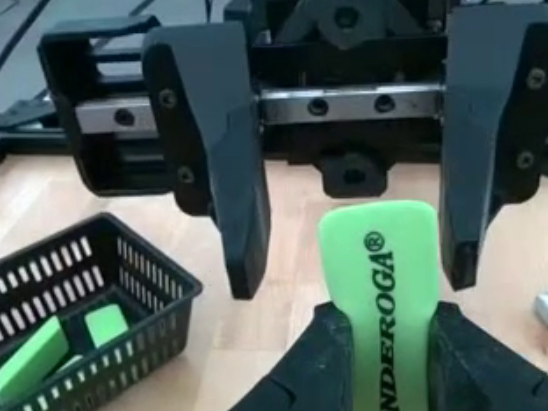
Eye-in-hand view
So how far away from us is the bright green eraser block located at (x=382, y=271) in this picture? No need to be exact. Roughly 10 cm from the viewpoint.
How far away does point (x=65, y=283) sit from the point where this was shot? No need to be exact. The depth is 38 cm.
Find the distance between point (x=387, y=385) and the camera. No need to be exact. That's 10 cm.
Depth estimate for point (x=376, y=327), please. No need to be exact. It's about 10 cm away.
how much behind point (x=399, y=376) is point (x=60, y=255)
No need to be exact. Roughly 28 cm farther from the camera.
Of point (x=209, y=134) and point (x=95, y=243), which has the smaller depth? Point (x=209, y=134), by the look of it.
Find the real distance, not the image one, between point (x=65, y=283) and the bright green eraser block located at (x=382, y=271). No need to be exact. It comes to 33 cm.
